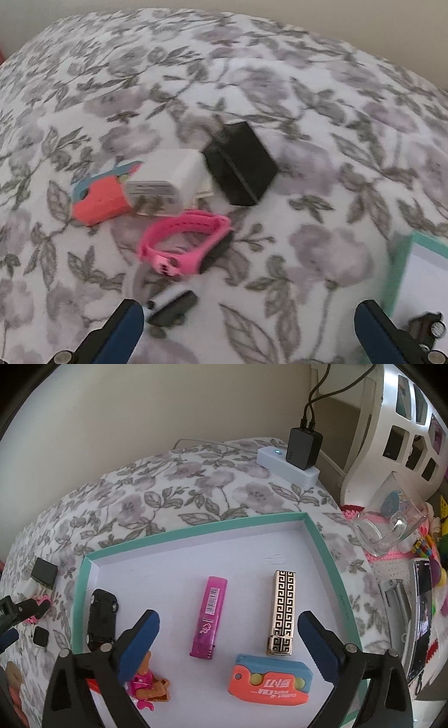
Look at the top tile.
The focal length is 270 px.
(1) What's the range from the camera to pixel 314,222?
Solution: I'd estimate 200 mm.
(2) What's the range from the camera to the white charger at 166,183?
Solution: I'd estimate 152 mm.
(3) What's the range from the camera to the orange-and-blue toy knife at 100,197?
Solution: I'd estimate 201 mm.
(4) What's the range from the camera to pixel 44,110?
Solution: I'd estimate 312 mm.
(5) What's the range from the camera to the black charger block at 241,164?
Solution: I'd estimate 183 mm.
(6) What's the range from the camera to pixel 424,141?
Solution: I'd estimate 242 mm.
